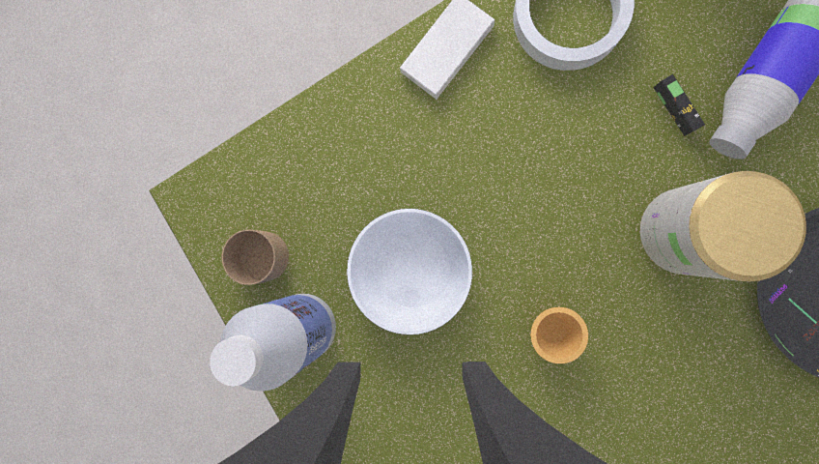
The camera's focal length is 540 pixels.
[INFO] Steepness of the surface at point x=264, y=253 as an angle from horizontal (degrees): 0
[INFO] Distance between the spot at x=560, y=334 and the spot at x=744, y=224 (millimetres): 173
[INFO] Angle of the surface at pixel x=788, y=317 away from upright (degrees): 90
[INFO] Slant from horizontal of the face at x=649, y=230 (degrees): 90
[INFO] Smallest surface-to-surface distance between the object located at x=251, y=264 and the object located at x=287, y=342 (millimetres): 20
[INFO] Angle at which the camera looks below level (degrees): 84
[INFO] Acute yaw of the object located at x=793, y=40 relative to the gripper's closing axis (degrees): 56
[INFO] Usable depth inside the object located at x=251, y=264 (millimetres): 35
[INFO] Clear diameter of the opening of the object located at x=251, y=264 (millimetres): 45
